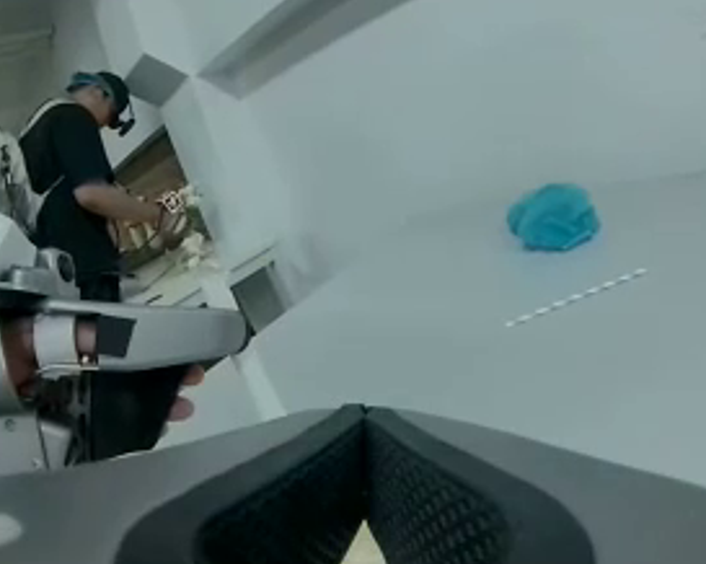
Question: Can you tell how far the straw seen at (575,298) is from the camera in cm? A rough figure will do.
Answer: The straw seen at (575,298) sits about 45 cm away.

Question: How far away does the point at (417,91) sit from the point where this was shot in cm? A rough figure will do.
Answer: About 100 cm from the camera.

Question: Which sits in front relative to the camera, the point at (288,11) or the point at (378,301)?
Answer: The point at (378,301) is in front.

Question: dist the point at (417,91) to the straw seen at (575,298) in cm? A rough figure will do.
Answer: It comes to 80 cm.

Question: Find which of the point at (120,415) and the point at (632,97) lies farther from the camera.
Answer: The point at (632,97), by depth.

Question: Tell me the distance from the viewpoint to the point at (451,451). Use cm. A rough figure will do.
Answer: About 9 cm from the camera.

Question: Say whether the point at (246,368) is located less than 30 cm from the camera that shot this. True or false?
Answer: True

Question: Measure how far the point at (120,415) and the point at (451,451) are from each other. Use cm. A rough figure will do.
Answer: 20 cm or so.

